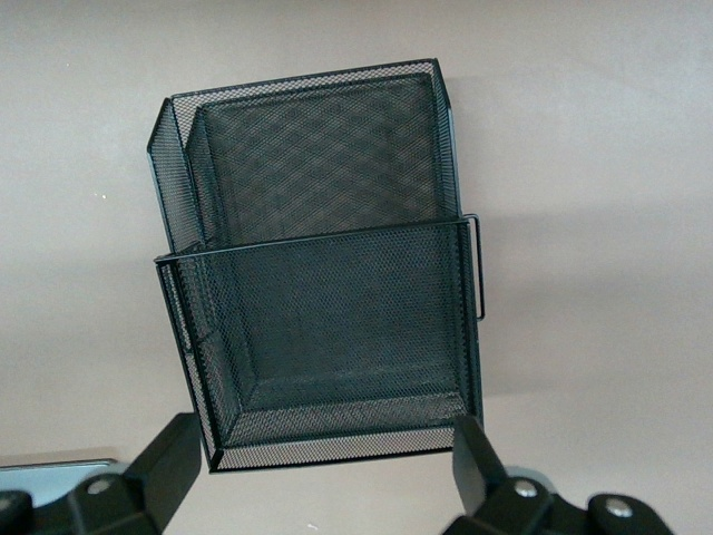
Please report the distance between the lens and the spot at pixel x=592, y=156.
Approximately 45.4 centimetres.
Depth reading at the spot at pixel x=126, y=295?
It's 50.3 centimetres away.
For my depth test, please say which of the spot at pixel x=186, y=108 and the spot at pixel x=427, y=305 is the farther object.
The farther one is the spot at pixel x=427, y=305.
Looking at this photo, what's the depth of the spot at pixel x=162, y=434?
13.1 centimetres, roughly.
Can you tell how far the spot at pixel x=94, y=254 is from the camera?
Close to 49.3 centimetres.
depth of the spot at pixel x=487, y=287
I'd say 49.0 centimetres.
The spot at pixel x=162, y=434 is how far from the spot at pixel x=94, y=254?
Best guess: 44.2 centimetres.
